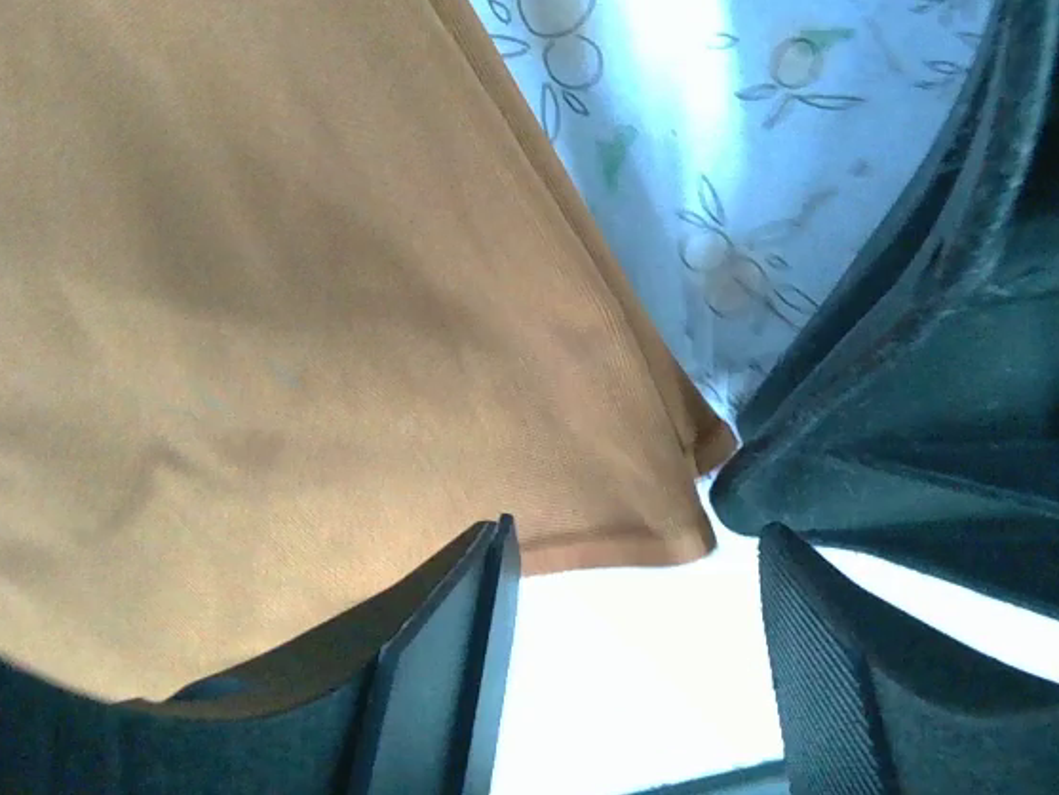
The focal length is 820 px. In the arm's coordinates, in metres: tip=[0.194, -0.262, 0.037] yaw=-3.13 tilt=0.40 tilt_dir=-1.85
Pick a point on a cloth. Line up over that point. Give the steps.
Cloth: at (738, 86)
Spot straight below the gripper: (617, 445)
Offset right in the image ≈ 0.023 m
Offset up in the image ≈ 0.072 m
Image right, in the arm's axes = (cos(yaw), sin(yaw)) = (cos(-3.13), sin(-3.13)) = (-1.000, -0.012)
Image up, in the arm's axes = (-sin(yaw), cos(yaw)) = (0.012, -1.000)
Move = offset right × image right + offset up × image up = 0.023 × (-1.000, -0.012) + 0.072 × (0.012, -1.000) = (-0.022, -0.072) m
Target = tip + move = (0.194, -0.262) + (-0.022, -0.072) = (0.172, -0.334) m
Length of the move = √((-0.022)² + (-0.072)²) = 0.075 m
Lined up to begin with (within 0.02 m)? 0.075 ≥ 0.02, so no
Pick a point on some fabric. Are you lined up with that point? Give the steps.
Fabric: at (246, 337)
Spot straight below the gripper: (617, 445)
Offset right in the image ≈ -0.072 m
Offset up in the image ≈ 0.028 m
Image right, in the arm's axes = (cos(yaw), sin(yaw)) = (cos(-3.13), sin(-3.13)) = (-1.000, -0.012)
Image up, in the arm's axes = (-sin(yaw), cos(yaw)) = (0.012, -1.000)
Move = offset right × image right + offset up × image up = -0.072 × (-1.000, -0.012) + 0.028 × (0.012, -1.000) = (0.072, -0.027) m
Target = tip + move = (0.194, -0.262) + (0.072, -0.027) = (0.266, -0.289) m
Length of the move = √(0.072² + (-0.027)²) = 0.077 m
Lined up (within 0.02 m)? 0.077 ≥ 0.02, so no
